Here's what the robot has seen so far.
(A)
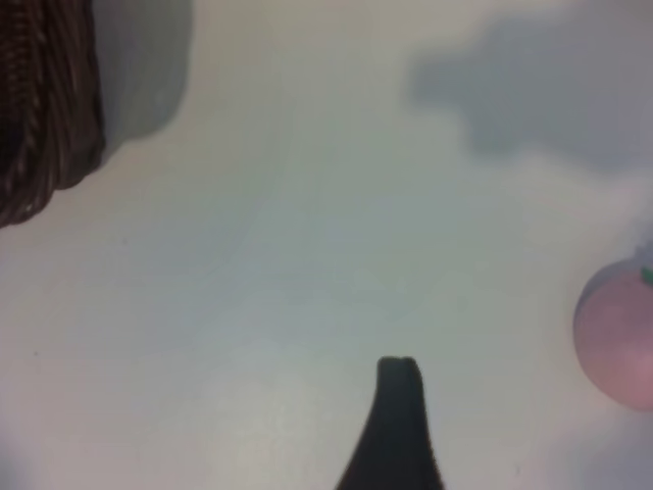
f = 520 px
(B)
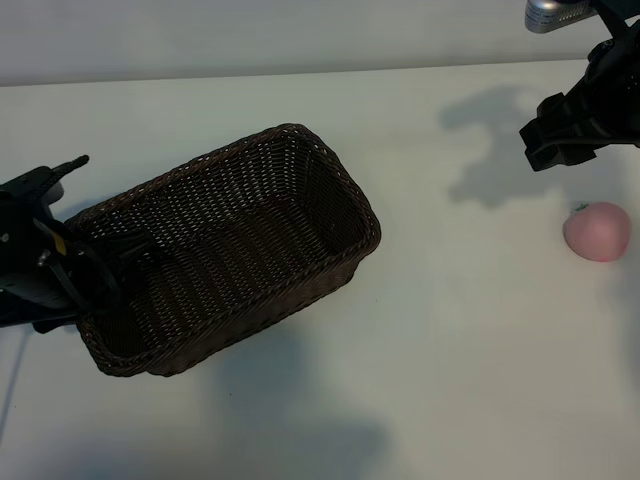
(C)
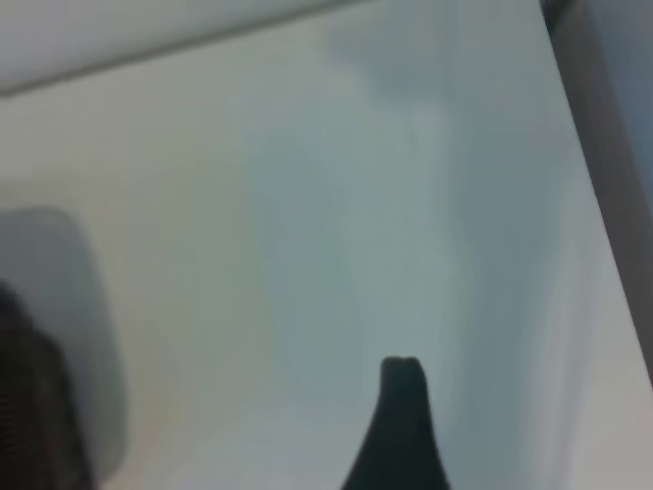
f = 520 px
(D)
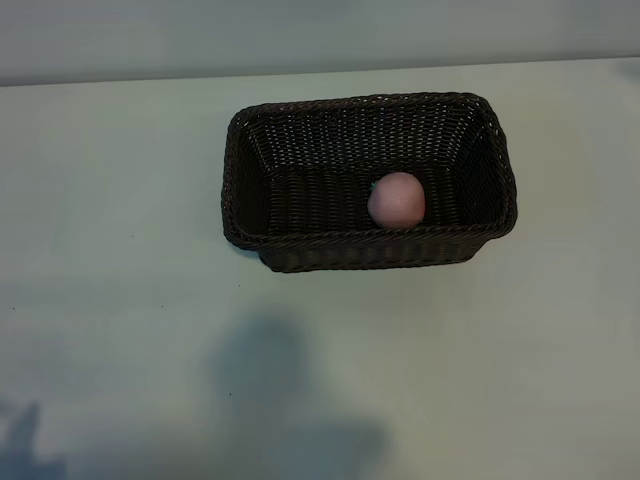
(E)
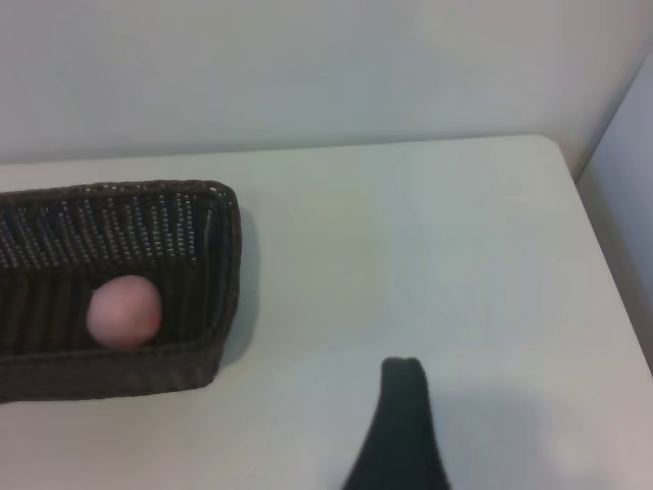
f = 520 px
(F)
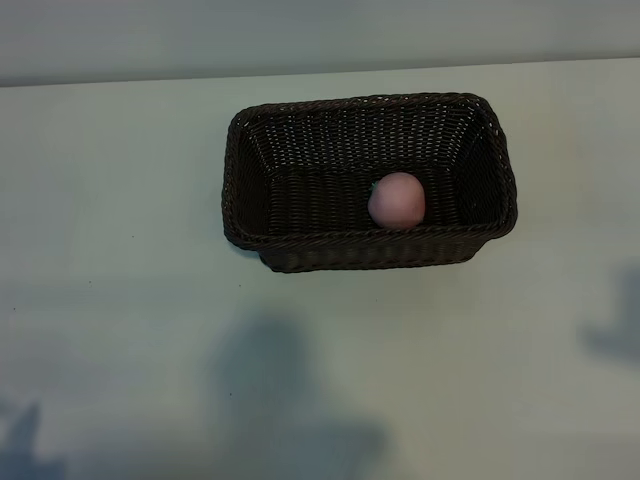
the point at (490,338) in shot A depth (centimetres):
23
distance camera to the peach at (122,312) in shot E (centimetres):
48
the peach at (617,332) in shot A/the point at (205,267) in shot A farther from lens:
point at (205,267) in shot A
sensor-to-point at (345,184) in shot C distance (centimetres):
35
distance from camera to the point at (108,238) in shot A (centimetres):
24
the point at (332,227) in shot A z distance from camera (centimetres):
23
